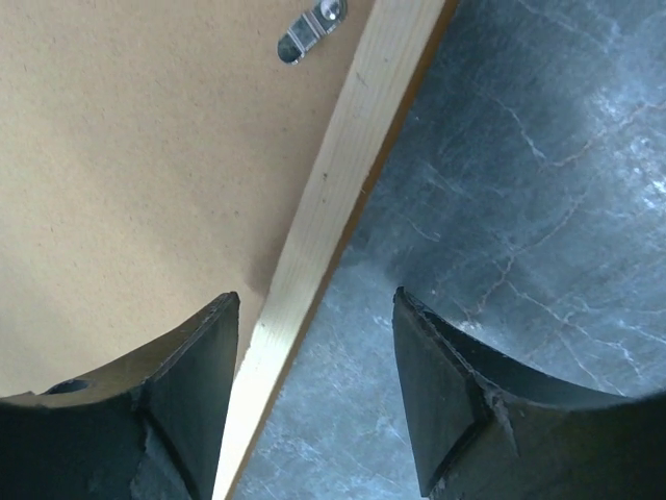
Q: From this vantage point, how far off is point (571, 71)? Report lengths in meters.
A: approximately 0.111 m
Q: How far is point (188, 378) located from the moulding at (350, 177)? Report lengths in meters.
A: approximately 0.074 m
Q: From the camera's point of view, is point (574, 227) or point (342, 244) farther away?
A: point (342, 244)
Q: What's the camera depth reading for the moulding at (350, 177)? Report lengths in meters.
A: approximately 0.135 m
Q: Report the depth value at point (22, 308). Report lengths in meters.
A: approximately 0.223 m
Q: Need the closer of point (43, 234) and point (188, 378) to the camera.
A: point (188, 378)
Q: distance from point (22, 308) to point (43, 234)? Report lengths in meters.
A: approximately 0.054 m
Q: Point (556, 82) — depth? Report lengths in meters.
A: approximately 0.113 m
